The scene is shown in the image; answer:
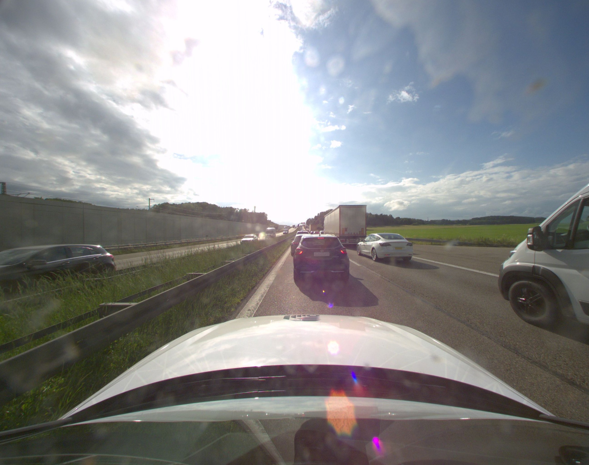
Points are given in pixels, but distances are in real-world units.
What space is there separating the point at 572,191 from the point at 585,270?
1.06 m

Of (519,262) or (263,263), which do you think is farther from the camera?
(263,263)

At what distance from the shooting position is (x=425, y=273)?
7839 millimetres

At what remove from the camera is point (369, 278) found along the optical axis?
705 centimetres

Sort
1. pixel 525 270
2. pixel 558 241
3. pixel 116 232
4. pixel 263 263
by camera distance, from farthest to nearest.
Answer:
pixel 116 232
pixel 263 263
pixel 525 270
pixel 558 241

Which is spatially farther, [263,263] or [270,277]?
[263,263]

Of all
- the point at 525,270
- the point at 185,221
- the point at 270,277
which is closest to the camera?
the point at 525,270

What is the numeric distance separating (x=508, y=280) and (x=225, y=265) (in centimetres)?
610

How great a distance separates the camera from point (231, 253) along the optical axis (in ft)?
26.3

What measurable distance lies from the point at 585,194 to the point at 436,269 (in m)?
6.10

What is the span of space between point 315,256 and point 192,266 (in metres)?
3.29

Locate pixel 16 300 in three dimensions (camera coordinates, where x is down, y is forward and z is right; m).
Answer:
(0.93, 3.00, -3.85)

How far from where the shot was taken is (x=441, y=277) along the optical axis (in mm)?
7115

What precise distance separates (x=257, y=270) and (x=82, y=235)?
28832 mm

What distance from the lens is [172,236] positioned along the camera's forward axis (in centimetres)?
4237

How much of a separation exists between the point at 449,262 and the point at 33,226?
33.3m

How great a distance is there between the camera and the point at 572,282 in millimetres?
3008

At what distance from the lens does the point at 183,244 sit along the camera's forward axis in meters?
35.2

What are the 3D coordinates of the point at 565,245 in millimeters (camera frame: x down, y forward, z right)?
(203, 3096, 3750)

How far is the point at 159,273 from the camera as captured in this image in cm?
457

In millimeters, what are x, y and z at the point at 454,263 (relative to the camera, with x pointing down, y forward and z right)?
(1450, 10091, 7134)

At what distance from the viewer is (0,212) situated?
1828 cm
